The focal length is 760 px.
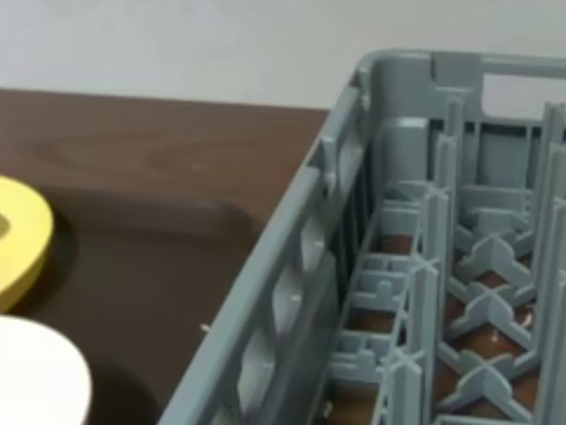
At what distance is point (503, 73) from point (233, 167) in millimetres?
202

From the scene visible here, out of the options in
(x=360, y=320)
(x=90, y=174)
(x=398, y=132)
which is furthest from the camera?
(x=90, y=174)

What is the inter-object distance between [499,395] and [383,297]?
85 mm

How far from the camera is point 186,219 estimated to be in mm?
484

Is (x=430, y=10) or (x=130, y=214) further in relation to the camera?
(x=430, y=10)

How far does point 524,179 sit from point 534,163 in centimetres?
1.2

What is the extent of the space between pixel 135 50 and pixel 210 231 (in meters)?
0.232

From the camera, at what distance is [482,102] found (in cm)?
45.3

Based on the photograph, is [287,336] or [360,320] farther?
[360,320]

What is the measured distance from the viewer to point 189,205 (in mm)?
502

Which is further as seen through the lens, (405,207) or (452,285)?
(405,207)

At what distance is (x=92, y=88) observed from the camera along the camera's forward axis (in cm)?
66.7

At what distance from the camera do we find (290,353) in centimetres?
28.9

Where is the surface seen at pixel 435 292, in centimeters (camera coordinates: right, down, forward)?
(5.5, 2.8, 26.6)

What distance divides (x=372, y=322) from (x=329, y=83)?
0.282 meters

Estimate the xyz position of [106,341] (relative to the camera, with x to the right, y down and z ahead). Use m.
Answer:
(-0.084, 0.063, 0.391)

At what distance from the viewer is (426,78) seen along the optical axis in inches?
17.45

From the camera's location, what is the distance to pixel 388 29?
0.574 meters

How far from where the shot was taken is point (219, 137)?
23.35 inches

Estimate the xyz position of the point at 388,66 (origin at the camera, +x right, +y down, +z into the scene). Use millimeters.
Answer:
(62, -84, 439)

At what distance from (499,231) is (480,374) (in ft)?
0.474

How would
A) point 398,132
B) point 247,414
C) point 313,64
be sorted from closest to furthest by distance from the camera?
point 247,414, point 398,132, point 313,64

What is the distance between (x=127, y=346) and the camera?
1.266 feet
